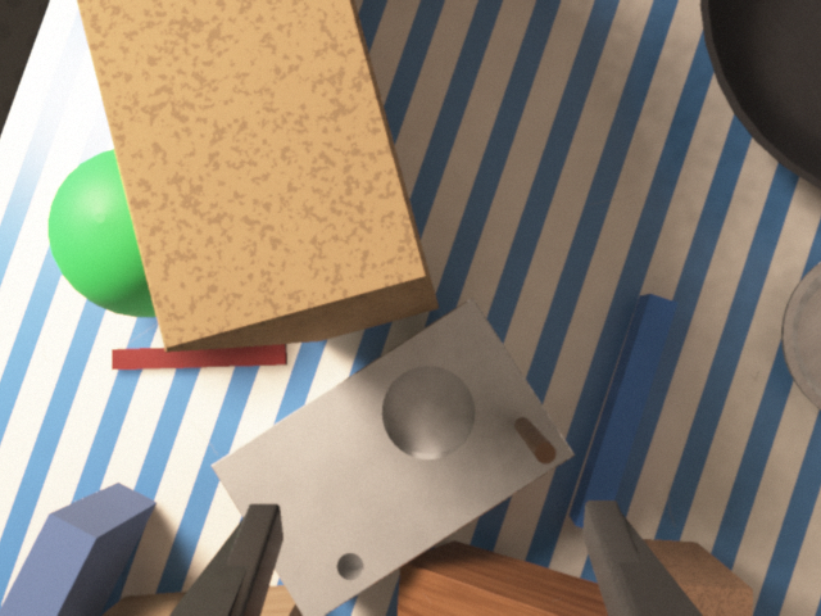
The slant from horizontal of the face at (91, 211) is 9°.
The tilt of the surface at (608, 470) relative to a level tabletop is 0°.
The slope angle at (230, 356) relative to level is 0°.
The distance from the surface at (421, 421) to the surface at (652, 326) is 10.2 centimeters.
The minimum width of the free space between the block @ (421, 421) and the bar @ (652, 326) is 1.6 centimeters.
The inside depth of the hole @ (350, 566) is 1.1 centimeters.
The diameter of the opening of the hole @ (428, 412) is 3.4 centimeters.
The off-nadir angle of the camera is 4°.
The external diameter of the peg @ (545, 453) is 0.6 centimeters.
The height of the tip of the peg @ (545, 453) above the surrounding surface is 5.5 centimeters.
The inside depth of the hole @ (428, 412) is 1.1 centimeters.
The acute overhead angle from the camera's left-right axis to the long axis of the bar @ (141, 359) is 2°.
